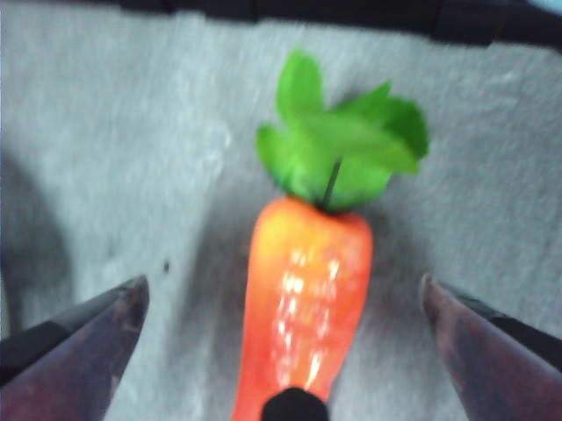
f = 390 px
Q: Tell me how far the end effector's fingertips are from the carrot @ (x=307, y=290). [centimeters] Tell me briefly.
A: From the end effector fingertips to the carrot @ (x=307, y=290) it is 1.7 cm.
